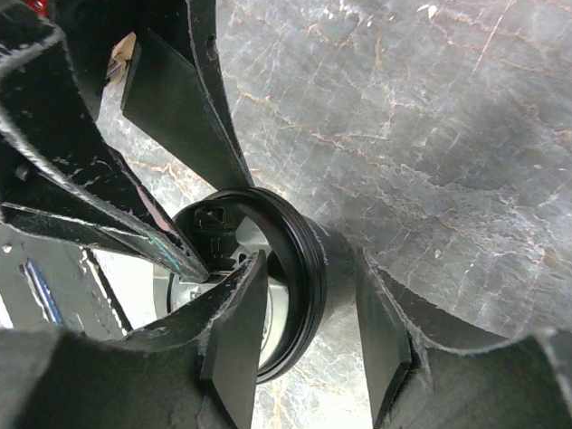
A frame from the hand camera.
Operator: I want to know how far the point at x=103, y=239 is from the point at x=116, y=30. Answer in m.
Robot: about 0.080 meters
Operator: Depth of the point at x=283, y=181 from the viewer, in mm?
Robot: about 285 millimeters
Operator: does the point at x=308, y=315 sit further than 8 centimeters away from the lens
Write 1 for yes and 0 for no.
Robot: 1
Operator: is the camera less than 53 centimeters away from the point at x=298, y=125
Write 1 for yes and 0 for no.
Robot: 1
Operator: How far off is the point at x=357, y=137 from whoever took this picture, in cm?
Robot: about 26.3 centimeters
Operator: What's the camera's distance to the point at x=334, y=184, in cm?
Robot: about 26.6 centimeters
